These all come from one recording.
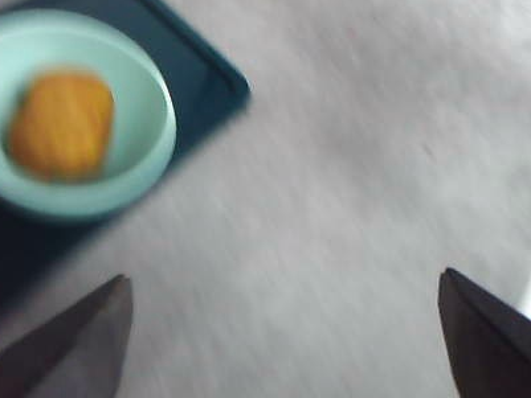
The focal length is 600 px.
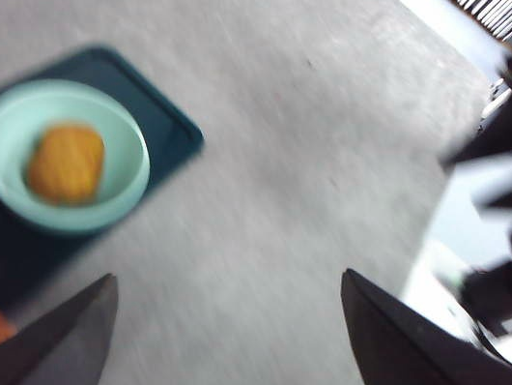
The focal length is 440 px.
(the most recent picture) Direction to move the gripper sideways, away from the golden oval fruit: right.
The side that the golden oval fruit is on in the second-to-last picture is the left.
